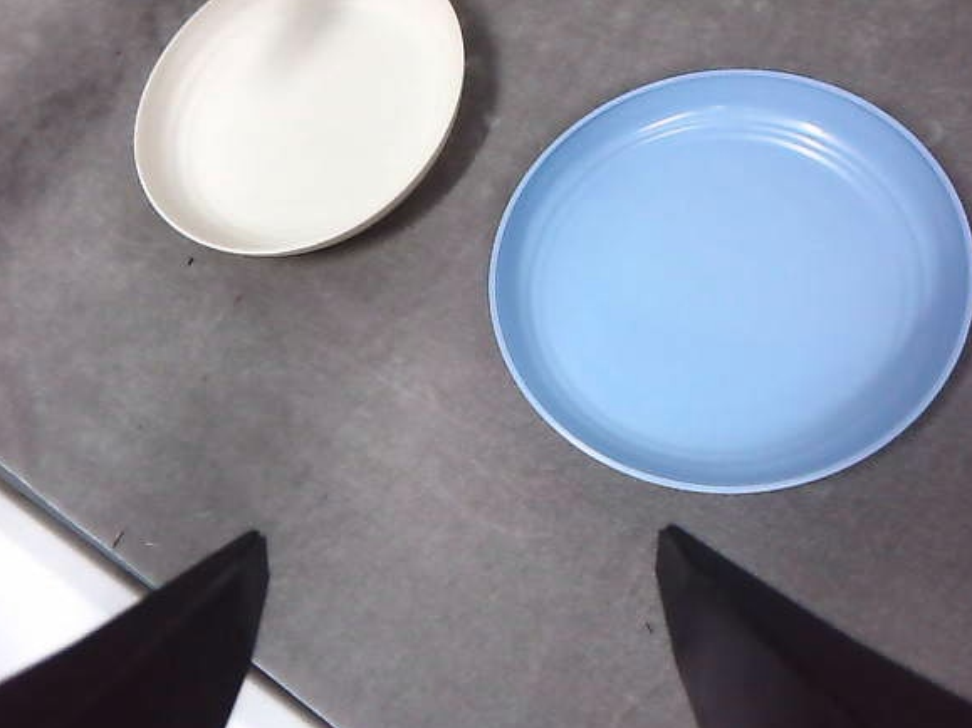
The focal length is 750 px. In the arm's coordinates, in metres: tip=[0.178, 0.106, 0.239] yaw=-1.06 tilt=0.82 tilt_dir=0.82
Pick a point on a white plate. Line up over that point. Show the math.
White plate: at (301, 108)
Going straight down, the gripper lands at: (616, 638)
Offset right in the picture: about -0.159 m
Offset up in the picture: about 0.293 m
Picture right, in the arm's axes = (cos(yaw), sin(yaw)) = (cos(-1.06), sin(-1.06)) = (0.489, -0.872)
Picture up, in the arm's axes = (-sin(yaw), cos(yaw)) = (0.872, 0.489)
Move = offset right * picture right + offset up * picture up = -0.159 * (0.489, -0.872) + 0.293 * (0.872, 0.489) = (0.178, 0.282) m
Target = tip + move = (0.178, 0.106) + (0.178, 0.282) = (0.356, 0.388) m
Distance to move = sqrt(0.178^2 + 0.282^2) = 0.333 m
Lined up already (within 0.02 m)? 0.333 >= 0.02, so no
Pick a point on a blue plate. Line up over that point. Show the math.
Blue plate: at (734, 274)
Going straight down, the gripper lands at: (616, 638)
Offset right in the picture: about 0.066 m
Offset up in the picture: about 0.157 m
Picture right, in the arm's axes = (cos(yaw), sin(yaw)) = (cos(-1.06), sin(-1.06)) = (0.489, -0.872)
Picture up, in the arm's axes = (-sin(yaw), cos(yaw)) = (0.872, 0.489)
Move = offset right * picture right + offset up * picture up = 0.066 * (0.489, -0.872) + 0.157 * (0.872, 0.489) = (0.169, 0.019) m
Target = tip + move = (0.178, 0.106) + (0.169, 0.019) = (0.347, 0.125) m
Distance to move = sqrt(0.169^2 + 0.019^2) = 0.170 m
Lined up already (within 0.02 m)? 0.170 >= 0.02, so no
